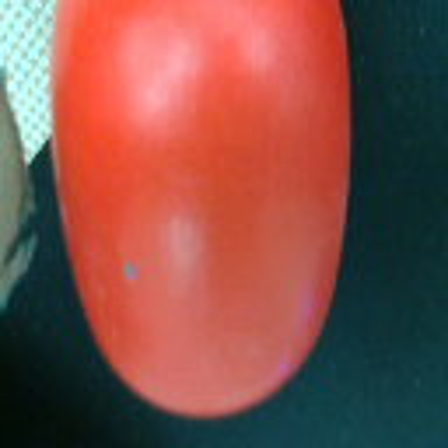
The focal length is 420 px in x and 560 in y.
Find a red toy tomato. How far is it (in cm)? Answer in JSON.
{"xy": [204, 152], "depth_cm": 5.7}
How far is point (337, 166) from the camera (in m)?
0.07
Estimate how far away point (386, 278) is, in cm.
12.3
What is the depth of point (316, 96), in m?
0.06
